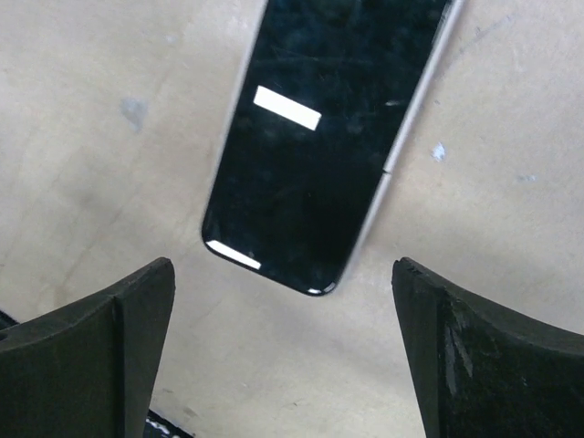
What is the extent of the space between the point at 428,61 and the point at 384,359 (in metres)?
0.14

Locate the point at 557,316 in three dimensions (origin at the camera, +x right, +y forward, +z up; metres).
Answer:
(0.118, 0.175, -0.043)

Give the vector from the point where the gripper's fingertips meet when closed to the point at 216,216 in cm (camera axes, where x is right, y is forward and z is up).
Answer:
(-3.2, 3.8, 1.9)

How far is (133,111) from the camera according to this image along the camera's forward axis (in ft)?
0.67

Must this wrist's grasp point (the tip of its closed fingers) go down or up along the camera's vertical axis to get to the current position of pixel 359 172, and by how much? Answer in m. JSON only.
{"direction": "up", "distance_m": 0.037}

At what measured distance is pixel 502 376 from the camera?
7.5 cm

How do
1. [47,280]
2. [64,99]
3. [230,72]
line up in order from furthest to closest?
[47,280]
[64,99]
[230,72]

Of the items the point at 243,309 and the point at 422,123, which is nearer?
the point at 422,123

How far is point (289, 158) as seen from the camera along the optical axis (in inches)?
6.80

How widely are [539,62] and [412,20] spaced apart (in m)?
0.05

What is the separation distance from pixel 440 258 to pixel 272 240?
0.254ft

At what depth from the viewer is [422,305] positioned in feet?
0.39

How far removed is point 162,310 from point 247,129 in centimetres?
8.5

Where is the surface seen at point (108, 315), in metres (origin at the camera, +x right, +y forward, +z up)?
(-0.044, 0.094, -0.023)

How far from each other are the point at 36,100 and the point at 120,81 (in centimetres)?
5.8

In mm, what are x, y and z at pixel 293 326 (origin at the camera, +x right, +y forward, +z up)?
(1, 213, -58)

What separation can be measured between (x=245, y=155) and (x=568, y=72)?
0.430 feet

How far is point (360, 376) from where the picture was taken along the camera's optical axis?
21.0cm

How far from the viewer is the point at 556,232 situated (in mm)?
166

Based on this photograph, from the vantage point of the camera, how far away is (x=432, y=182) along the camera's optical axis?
0.572ft

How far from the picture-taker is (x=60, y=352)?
74mm

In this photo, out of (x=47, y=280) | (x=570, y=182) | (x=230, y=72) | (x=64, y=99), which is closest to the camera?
(x=570, y=182)

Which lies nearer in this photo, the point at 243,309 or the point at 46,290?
the point at 243,309

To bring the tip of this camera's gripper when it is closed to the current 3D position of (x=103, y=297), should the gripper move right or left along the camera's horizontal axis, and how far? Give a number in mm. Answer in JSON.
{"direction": "left", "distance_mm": 46}

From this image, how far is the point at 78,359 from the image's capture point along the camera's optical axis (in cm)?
8.0

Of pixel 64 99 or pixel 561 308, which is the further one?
pixel 64 99

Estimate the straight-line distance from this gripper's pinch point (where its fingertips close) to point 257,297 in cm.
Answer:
7.1
